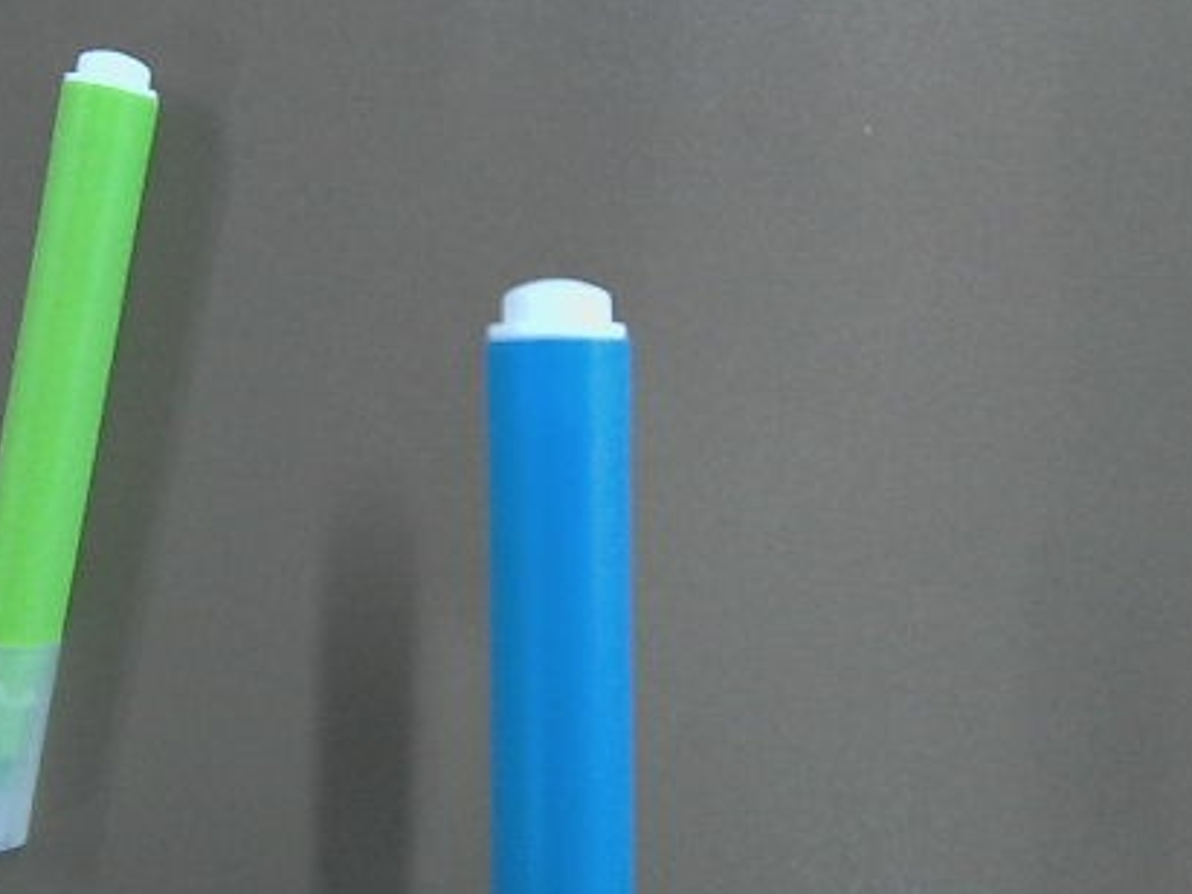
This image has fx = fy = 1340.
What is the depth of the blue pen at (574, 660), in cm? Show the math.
Physical size ~ 1.4 cm
Opposite edges: (495, 660), (629, 660)
Apparent size = 629 - 495 = 134 px
Depth = focal length * physical size / apparent size = 1340 * 1.4 / 134 = 14.0 cm
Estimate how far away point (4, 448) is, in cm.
22.1
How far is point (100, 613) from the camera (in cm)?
22.5
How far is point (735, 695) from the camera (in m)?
0.224
